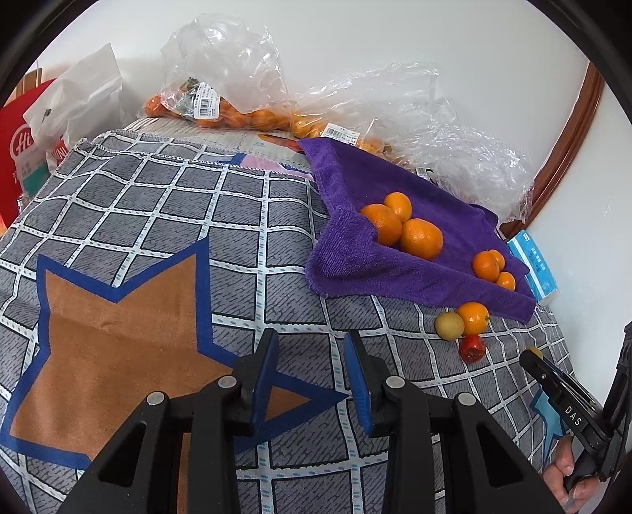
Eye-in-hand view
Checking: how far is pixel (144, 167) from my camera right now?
17.2 centimeters
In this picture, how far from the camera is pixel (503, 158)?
26.5 centimeters
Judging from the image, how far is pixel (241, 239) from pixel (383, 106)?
35.6 centimeters
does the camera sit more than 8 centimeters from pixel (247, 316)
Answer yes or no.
yes
